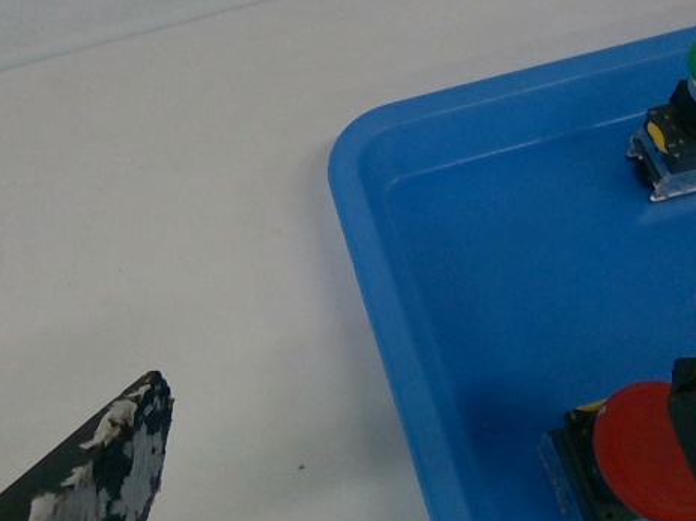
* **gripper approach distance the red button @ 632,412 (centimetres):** 5.0
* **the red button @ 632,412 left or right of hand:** right
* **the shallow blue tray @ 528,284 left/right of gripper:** right
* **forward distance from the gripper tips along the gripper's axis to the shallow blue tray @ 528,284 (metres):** 0.152
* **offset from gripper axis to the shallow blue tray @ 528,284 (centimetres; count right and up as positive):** [6.2, -7.9]
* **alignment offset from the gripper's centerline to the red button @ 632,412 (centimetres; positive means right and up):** [6.5, -5.5]
